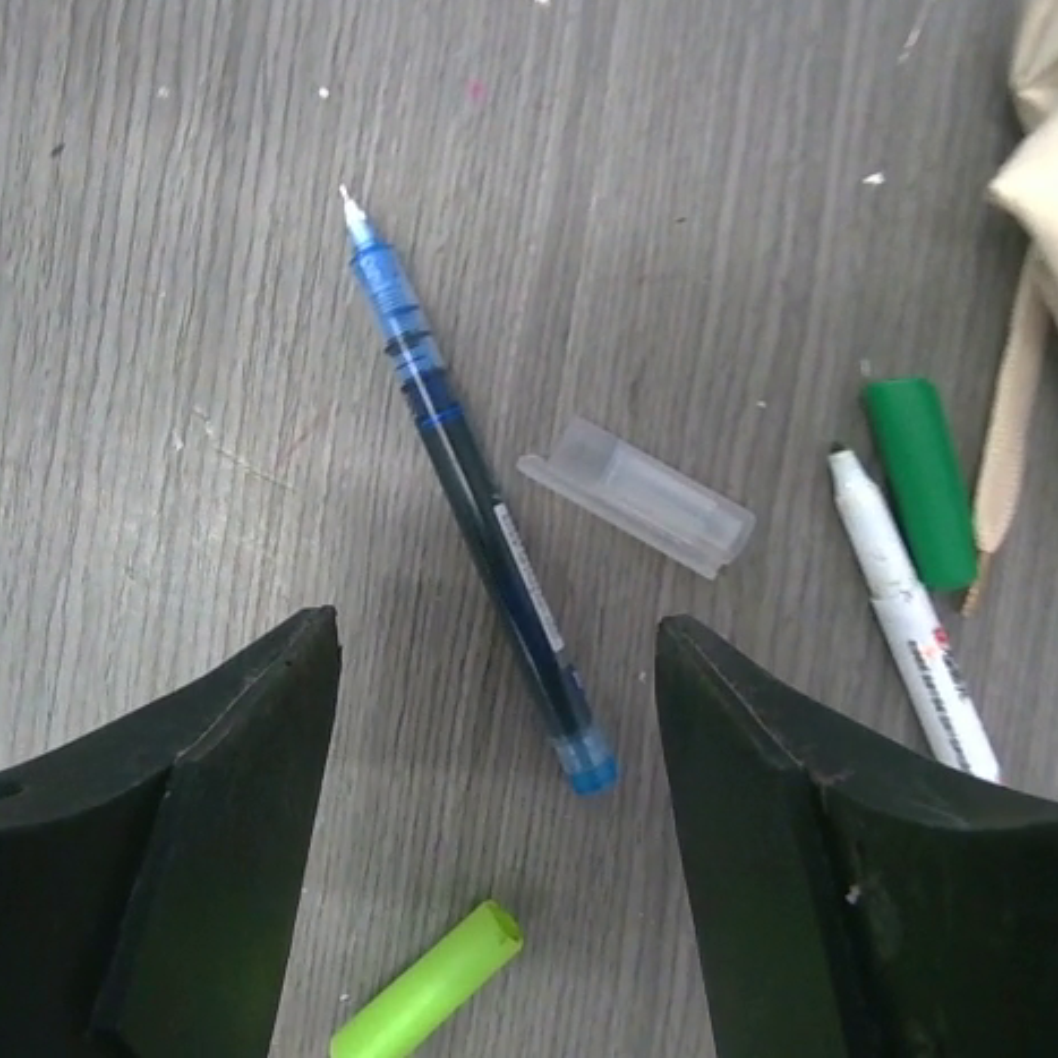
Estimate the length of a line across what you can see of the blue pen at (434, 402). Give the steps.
Actual size ≈ 12.3 cm
Edges: (344, 191), (600, 791)
Size in the image = √((600 - 344)² + (791 - 191)²) = 652 px
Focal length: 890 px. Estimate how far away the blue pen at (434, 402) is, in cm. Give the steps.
Depth = focal length · actual size / size in the image = 890 · 12.3 / 652 = 16.8 cm
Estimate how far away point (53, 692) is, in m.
0.173
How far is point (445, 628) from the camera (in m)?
0.174
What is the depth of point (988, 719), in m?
0.179
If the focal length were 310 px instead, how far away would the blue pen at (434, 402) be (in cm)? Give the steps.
Depth = focal length · actual size / size in the image = 310 · 12.3 / 652 = 5.8 cm
